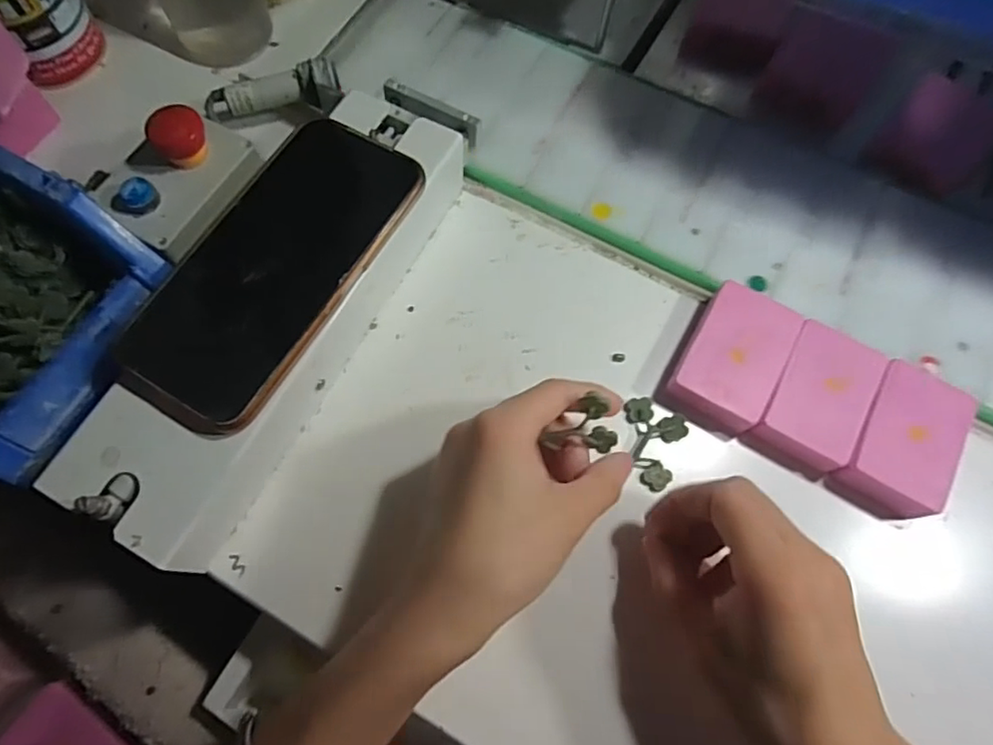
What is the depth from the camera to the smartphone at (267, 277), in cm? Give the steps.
Edges: (369, 137), (161, 412)
Actual size across the view ≈ 16.3 cm
Size in pixels = √((369 - 161)² + (412 - 137)²) = 345 px
Focal length ≈ 590 px
Depth = focal length · actual size / size in pixels = 590 · 16.3 / 345 = 27.9 cm
